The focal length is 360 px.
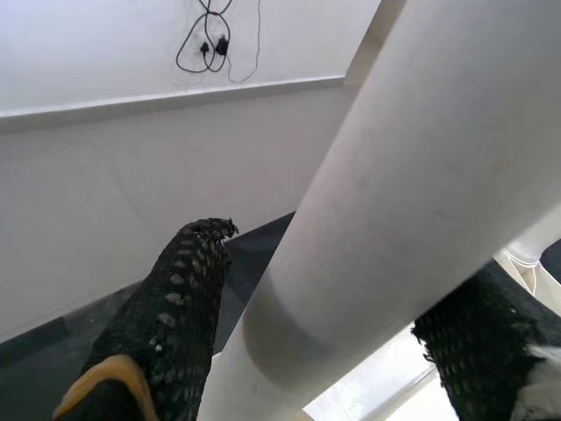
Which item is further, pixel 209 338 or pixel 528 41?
pixel 209 338

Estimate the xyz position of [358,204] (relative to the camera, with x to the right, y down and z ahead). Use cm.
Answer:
(1.3, 0.0, 6.2)

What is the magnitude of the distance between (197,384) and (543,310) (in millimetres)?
63

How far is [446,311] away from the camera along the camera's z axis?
0.228ft

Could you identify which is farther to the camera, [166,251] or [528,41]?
[166,251]

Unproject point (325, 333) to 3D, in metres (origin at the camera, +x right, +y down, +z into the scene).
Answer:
(0.008, 0.026, 0.073)

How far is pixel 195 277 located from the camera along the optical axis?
7.1 cm

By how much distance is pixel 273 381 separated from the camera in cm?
8.8

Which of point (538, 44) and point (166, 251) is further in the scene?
point (166, 251)

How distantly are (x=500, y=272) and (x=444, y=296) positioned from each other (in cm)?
1.2

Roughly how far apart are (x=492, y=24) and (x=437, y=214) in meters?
0.029

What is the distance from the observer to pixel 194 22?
45.76 inches

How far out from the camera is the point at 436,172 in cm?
5.9

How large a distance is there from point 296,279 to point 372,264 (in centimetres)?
1.6

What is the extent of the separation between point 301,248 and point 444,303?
0.100 feet

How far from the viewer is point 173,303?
0.208 ft

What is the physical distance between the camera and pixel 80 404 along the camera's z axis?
5.3cm

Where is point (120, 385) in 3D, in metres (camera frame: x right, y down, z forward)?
(-0.026, 0.028, 0.055)

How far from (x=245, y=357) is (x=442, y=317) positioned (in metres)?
0.050

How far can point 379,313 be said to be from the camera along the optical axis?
6.8 cm

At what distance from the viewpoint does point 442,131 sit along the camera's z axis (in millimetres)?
56
